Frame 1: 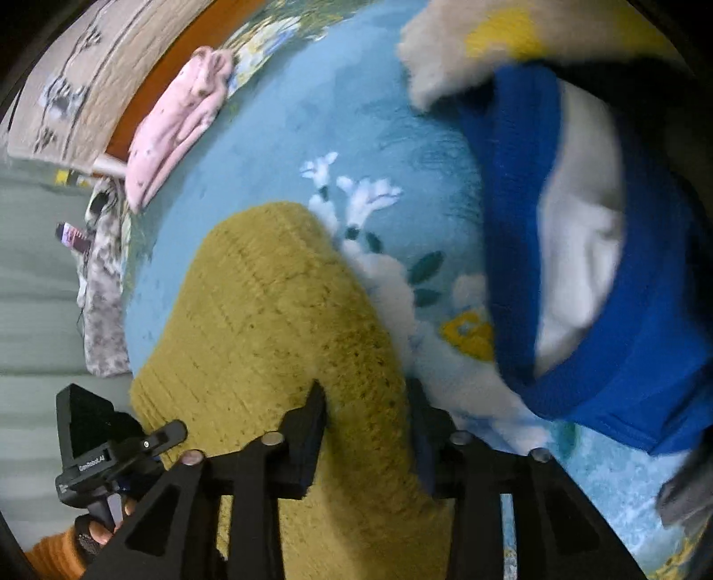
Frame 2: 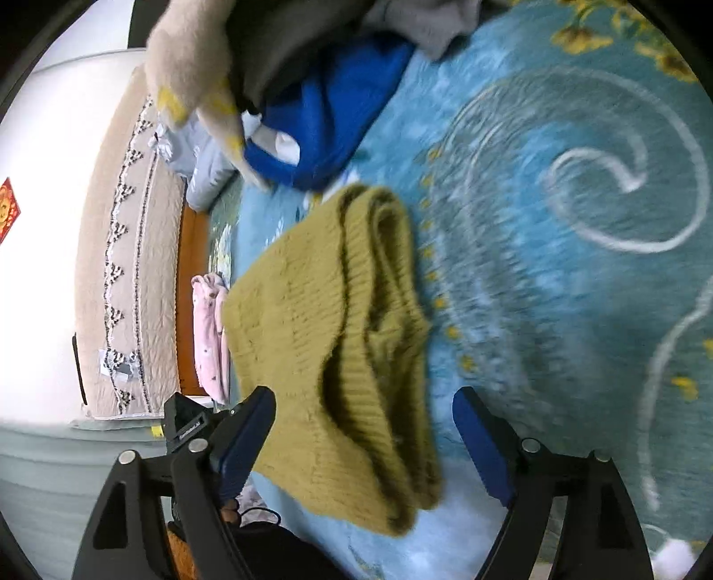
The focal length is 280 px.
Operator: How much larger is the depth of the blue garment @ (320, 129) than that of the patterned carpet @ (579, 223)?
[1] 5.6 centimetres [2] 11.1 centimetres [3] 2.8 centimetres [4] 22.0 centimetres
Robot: 2
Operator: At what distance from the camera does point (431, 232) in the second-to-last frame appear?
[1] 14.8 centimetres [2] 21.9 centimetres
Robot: 1
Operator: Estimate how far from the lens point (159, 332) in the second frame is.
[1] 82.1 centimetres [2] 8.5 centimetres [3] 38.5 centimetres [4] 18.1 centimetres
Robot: 1
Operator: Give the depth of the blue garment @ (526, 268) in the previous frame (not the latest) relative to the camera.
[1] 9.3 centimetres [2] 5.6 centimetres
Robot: 1
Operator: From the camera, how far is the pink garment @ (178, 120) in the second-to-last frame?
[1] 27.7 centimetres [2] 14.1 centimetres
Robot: 1
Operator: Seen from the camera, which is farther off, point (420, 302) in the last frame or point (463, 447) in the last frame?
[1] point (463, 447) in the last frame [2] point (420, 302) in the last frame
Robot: 2
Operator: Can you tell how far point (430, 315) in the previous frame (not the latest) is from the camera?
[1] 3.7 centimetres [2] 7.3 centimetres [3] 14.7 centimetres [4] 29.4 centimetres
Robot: 3
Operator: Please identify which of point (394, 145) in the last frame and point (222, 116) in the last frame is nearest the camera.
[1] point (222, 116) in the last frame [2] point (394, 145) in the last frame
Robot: 2
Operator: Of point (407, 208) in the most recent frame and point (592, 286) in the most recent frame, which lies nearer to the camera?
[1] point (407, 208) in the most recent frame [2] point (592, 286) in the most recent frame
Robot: 2
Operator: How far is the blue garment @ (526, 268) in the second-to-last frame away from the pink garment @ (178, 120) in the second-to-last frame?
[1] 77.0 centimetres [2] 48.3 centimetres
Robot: 2
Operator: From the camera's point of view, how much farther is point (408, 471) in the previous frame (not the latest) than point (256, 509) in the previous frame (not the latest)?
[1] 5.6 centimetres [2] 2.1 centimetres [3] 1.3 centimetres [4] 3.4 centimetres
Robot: 1
